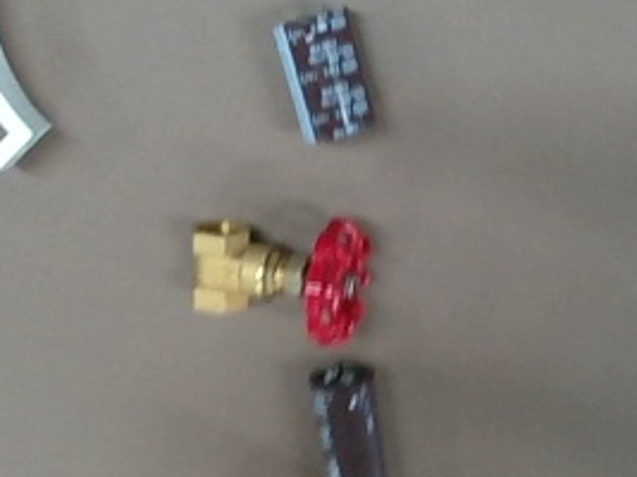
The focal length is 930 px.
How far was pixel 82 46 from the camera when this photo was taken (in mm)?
385

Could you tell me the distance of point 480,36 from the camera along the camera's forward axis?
0.37m

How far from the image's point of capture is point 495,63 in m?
0.37

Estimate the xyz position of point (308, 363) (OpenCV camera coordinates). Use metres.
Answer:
(-0.004, 0.057, 0.415)

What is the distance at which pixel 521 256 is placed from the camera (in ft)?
1.29

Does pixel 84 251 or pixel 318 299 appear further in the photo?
pixel 84 251

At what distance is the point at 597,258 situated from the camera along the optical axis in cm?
39.0

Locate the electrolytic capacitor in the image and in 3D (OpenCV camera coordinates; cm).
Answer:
(351,432), at (1.4, 8.4, 39.5)

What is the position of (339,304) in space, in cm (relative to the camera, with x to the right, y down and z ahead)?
(0.8, 2.6, 36.2)

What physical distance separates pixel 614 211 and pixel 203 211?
6.79 inches

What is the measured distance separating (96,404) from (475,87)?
22.4 centimetres

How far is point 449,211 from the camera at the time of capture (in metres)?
0.39

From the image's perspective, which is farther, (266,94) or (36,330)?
(36,330)

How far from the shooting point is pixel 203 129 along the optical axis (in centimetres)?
39.1

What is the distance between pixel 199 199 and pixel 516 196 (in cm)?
13.4

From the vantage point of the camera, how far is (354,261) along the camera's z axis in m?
0.37

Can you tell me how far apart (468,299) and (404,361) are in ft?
0.13

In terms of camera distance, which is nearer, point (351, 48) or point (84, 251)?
point (351, 48)
